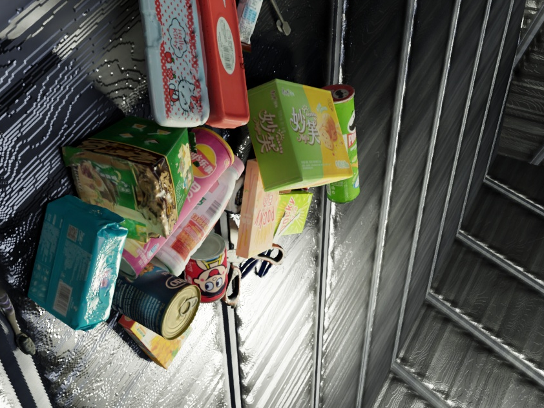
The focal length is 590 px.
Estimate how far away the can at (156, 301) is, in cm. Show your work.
Edge pixels: (118, 277), (193, 318)
True size ≈ 11.0 cm
Size in pixels = √((193 - 118)² + (318 - 277)²) = 85 px
Distance from the camera = focal length · true size / size in pixels = 590 · 11.0 / 85 = 76.4 cm
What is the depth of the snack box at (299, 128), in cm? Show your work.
Edge pixels: (280, 79), (308, 187)
True size ≈ 17.9 cm
Size in pixels = √((308 - 280)² + (187 - 79)²) = 112 px
Distance from the camera = focal length · true size / size in pixels = 590 · 17.9 / 112 = 94.3 cm
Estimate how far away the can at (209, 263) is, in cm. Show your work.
Edge pixels: (210, 233), (209, 302)
True size ≈ 10.6 cm
Size in pixels = √((210 - 209)² + (302 - 233)²) = 69 px
Distance from the camera = focal length · true size / size in pixels = 590 · 10.6 / 69 = 90.6 cm
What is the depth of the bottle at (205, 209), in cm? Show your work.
Edge pixels: (243, 163), (165, 268)
True size ≈ 18.3 cm
Size in pixels = √((243 - 165)² + (268 - 163)²) = 131 px
Distance from the camera = focal length · true size / size in pixels = 590 · 18.3 / 131 = 82.4 cm
